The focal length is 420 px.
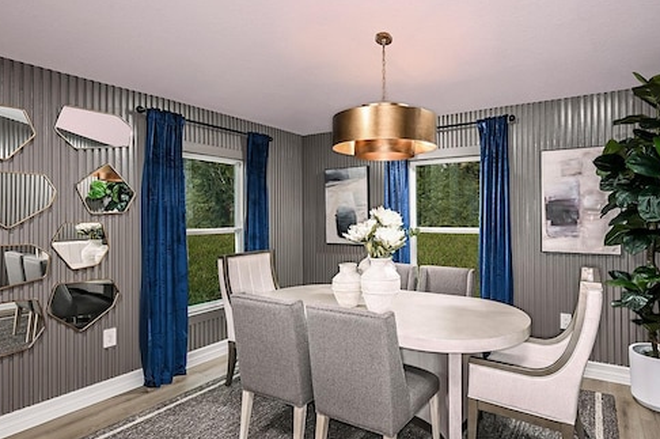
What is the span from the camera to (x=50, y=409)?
10.5ft

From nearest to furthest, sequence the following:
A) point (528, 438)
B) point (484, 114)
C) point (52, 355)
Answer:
1. point (528, 438)
2. point (52, 355)
3. point (484, 114)

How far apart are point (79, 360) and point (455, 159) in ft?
12.3

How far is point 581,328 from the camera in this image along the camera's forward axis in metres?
1.94

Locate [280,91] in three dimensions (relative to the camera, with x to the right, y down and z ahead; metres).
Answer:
(-0.42, -1.11, 3.66)

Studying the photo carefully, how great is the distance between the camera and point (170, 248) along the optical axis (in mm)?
3837

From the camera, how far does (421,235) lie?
4.71 m

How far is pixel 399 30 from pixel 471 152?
2.12 metres

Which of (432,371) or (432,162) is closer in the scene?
(432,371)

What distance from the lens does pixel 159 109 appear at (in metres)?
3.86

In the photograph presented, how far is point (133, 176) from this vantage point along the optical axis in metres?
3.72

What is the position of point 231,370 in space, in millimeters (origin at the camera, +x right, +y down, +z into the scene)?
(-785, 1222, 3548)

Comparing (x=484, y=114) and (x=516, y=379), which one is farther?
(x=484, y=114)

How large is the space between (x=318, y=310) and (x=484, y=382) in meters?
0.96

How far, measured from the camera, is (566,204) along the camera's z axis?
3.58 m

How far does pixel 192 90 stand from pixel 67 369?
7.70 feet

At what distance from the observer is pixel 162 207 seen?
12.4ft

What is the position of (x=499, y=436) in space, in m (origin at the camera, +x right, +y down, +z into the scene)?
(1.05, 1.34, 2.54)

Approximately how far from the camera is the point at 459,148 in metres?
4.23

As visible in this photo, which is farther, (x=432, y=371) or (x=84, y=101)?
(x=84, y=101)

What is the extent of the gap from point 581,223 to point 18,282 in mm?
4362

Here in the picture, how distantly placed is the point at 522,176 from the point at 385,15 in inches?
92.5

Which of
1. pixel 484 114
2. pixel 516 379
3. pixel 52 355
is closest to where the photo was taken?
pixel 516 379
